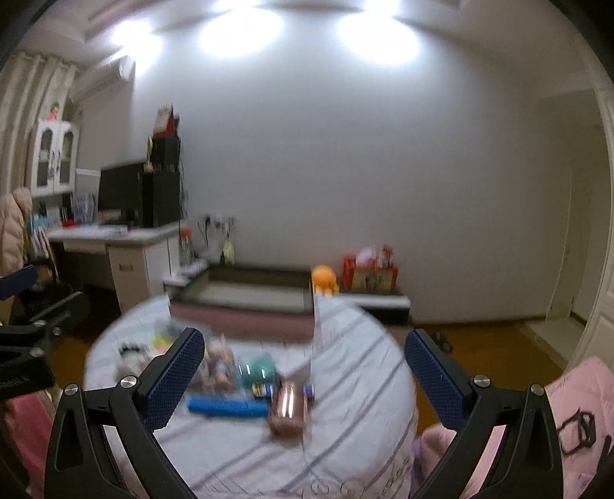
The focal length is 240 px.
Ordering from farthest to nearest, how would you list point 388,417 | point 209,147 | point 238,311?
point 209,147, point 238,311, point 388,417

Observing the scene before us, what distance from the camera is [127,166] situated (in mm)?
1297

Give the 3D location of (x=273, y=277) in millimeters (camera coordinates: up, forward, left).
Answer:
(-75, 628, 89)

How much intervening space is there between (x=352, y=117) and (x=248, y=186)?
83.3 cm

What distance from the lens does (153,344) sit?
322mm

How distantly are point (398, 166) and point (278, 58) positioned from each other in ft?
3.757

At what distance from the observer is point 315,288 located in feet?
4.450

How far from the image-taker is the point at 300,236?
158.8 centimetres

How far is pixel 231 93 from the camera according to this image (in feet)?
4.434

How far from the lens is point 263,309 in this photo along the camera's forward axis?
0.404 metres

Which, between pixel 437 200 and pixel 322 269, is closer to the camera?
pixel 322 269

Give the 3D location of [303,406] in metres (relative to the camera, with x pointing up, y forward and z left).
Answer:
(-0.182, 0.238, 0.003)

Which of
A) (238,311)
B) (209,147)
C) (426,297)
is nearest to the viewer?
(238,311)

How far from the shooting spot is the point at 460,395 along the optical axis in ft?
0.192

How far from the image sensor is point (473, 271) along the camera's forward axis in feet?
5.415

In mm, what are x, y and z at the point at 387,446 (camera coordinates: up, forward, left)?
(-222, 194, -94)

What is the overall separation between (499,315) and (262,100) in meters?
2.773

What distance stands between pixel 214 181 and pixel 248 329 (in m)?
1.349

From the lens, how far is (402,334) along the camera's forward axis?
4.277 feet

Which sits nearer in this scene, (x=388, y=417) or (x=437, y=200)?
(x=388, y=417)

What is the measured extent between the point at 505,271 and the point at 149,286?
2750 millimetres

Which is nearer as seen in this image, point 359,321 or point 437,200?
point 359,321

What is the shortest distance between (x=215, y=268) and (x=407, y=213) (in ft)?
4.463
